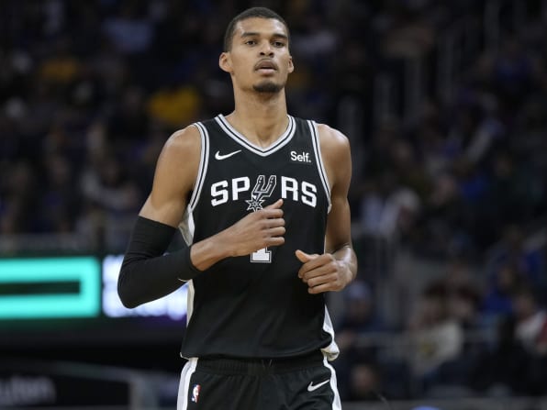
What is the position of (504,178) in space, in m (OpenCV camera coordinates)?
(2.59, -0.30, 28.15)

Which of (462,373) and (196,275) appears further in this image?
(462,373)

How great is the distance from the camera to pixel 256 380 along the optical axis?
944 centimetres

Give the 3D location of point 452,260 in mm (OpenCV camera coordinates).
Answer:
(1906, 588, 26739)

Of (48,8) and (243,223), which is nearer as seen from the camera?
(243,223)

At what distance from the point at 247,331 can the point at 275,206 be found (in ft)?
1.86

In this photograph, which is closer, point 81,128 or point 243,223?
point 243,223

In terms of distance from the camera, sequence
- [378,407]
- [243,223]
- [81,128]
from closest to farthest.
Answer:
[243,223] → [378,407] → [81,128]

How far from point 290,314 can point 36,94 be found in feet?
87.2

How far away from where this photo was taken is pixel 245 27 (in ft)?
33.0

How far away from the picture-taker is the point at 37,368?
2617cm

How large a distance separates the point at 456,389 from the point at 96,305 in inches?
188

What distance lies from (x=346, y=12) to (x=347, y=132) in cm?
361

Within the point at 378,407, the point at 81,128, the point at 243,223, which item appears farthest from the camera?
the point at 81,128

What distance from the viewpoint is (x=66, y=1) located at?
39.4 metres

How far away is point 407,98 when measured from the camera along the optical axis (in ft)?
116

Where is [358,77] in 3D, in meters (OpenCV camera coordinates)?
(1.16, -1.75, 34.28)

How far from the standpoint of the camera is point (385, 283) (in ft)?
90.7

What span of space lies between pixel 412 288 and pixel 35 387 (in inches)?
178

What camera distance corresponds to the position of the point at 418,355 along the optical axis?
25285 millimetres

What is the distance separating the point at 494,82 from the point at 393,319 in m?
5.51

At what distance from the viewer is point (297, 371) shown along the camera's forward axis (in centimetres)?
958

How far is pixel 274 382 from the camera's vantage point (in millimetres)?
9453
